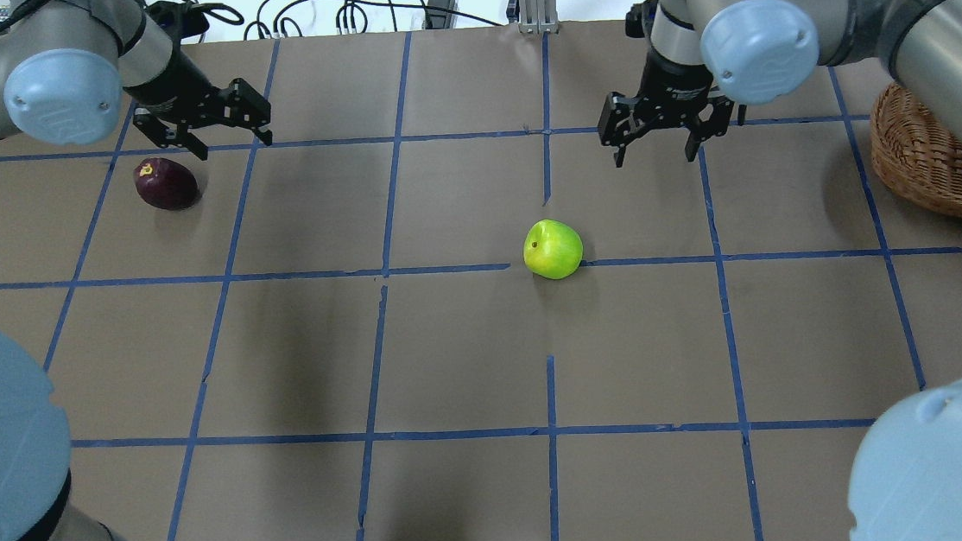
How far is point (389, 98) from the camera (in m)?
1.035
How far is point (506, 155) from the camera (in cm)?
97.3
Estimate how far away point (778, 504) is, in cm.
73.7
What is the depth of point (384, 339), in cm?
85.2
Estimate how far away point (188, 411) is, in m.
0.826
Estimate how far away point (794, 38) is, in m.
0.428
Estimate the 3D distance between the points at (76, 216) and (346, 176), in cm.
44.2
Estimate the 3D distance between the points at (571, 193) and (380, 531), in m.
0.541
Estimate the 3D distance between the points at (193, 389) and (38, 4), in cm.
51.3
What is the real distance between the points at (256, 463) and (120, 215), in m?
0.485
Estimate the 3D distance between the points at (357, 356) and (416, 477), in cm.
18.9
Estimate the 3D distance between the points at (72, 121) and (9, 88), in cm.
4.4
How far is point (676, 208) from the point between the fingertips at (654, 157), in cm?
17.0
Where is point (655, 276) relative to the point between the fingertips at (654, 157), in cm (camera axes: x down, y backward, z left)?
15.1, -10.5, -2.3
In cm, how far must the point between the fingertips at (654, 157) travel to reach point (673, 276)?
18.9
